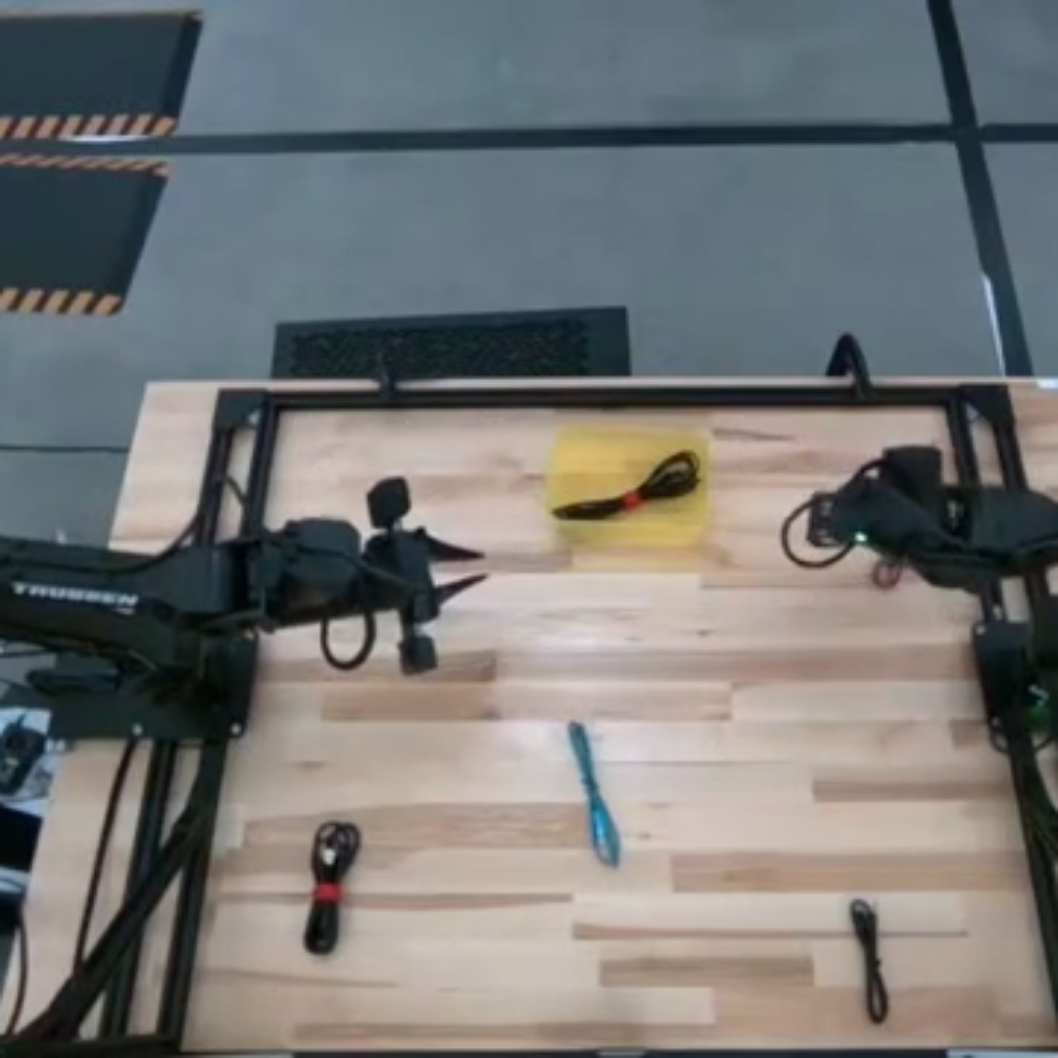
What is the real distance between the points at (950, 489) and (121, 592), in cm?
70.7
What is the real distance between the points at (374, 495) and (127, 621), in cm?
25.8
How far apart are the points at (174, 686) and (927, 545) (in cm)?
71.6
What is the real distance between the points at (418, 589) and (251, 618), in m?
0.141
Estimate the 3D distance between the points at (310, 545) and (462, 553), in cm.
18.6
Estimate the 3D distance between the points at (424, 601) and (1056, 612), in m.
0.608
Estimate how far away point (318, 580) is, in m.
0.762
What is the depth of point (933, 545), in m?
0.812
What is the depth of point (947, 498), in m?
0.827
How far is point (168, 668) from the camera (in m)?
0.887
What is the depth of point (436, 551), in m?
0.900
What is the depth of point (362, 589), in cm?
85.0
